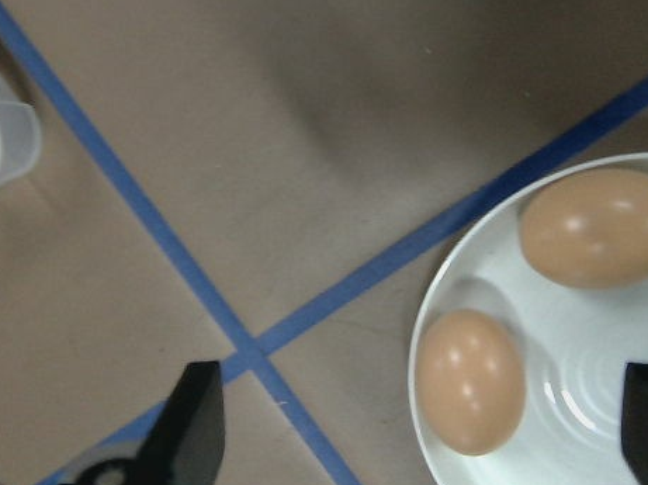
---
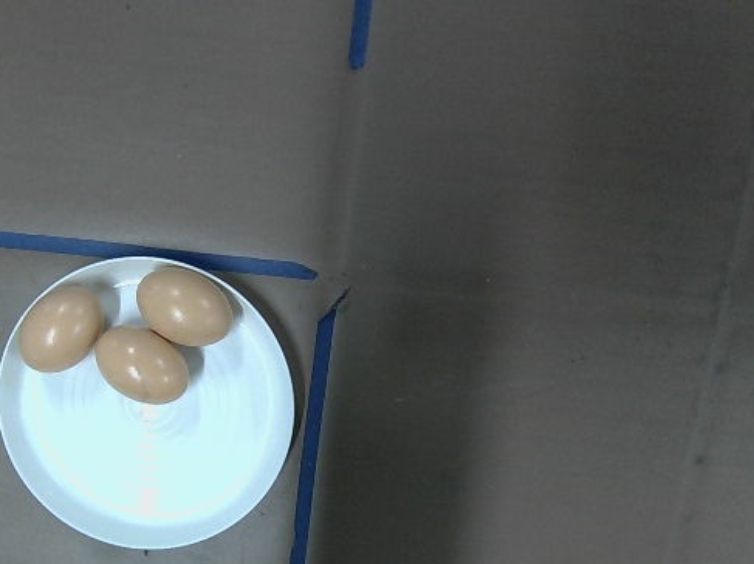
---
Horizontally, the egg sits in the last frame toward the left.
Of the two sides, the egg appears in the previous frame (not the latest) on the right.
